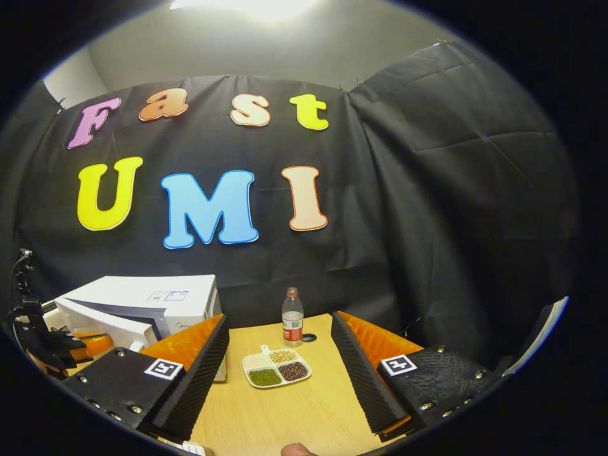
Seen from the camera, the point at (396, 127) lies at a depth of 764 millimeters.
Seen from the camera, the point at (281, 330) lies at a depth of 586 millimeters.
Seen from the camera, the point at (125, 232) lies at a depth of 507 millimeters.
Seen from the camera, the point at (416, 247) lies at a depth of 751 millimeters.
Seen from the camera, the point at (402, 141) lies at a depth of 755 millimeters.
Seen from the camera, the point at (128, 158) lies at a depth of 517 millimeters.
